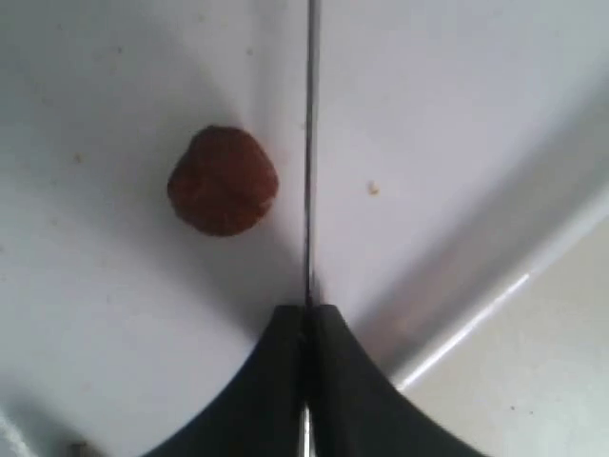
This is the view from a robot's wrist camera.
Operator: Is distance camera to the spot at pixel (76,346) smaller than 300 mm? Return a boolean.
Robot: true
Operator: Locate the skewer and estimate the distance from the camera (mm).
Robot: (311,143), 112 mm
